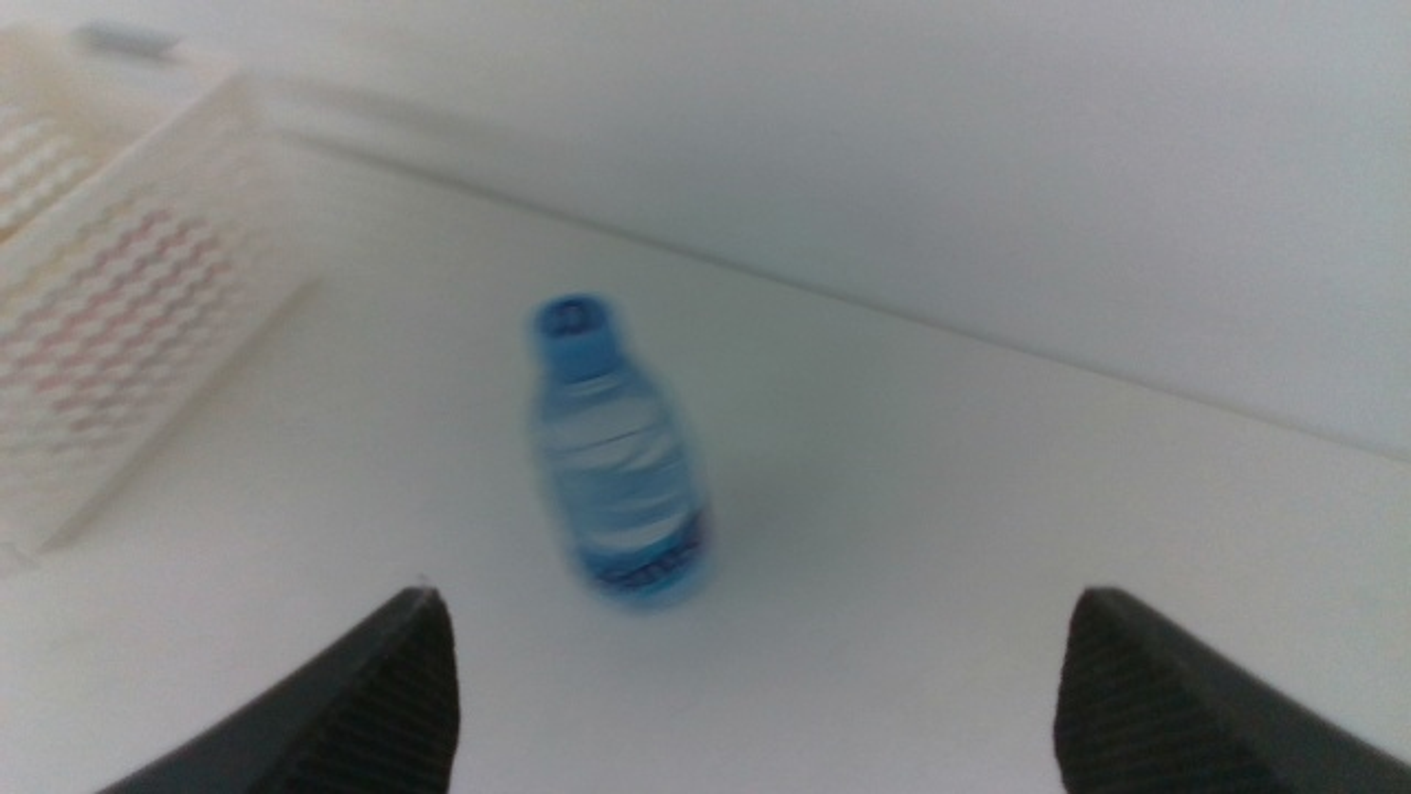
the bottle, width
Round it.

Maybe 2 inches.

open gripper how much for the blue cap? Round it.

Something like 1 inch.

